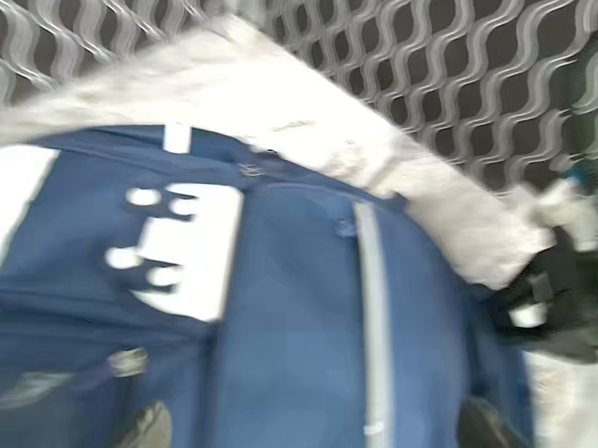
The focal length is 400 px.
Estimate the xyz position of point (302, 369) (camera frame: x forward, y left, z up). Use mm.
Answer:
(280, -3, -92)

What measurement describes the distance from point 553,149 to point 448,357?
339 millimetres

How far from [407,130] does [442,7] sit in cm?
17.5

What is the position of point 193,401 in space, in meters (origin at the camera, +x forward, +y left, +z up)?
(0.262, 0.065, -0.103)

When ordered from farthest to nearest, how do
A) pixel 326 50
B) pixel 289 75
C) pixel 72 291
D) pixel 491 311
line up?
pixel 326 50
pixel 289 75
pixel 491 311
pixel 72 291

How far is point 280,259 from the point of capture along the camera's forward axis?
1.077 feet

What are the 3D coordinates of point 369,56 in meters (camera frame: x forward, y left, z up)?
(0.592, -0.108, 0.237)

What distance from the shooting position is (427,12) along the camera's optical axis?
502mm

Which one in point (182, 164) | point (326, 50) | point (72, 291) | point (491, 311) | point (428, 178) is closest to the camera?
point (72, 291)

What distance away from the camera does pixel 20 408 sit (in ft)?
0.811

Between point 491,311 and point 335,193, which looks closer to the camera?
point 491,311

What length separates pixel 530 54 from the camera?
0.453 metres

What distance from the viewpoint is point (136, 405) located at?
258 mm

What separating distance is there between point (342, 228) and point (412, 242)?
0.221 ft

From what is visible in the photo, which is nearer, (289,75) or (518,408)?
(518,408)

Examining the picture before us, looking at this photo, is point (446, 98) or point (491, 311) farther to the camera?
point (446, 98)

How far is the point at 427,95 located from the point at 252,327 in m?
0.426

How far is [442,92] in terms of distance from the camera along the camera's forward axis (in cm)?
54.7

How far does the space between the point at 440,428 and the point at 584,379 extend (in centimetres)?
21.9

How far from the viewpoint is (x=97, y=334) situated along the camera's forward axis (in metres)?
0.279

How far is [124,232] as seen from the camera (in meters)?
0.324

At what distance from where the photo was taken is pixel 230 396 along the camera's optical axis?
0.266m

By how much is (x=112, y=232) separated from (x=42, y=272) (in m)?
0.051
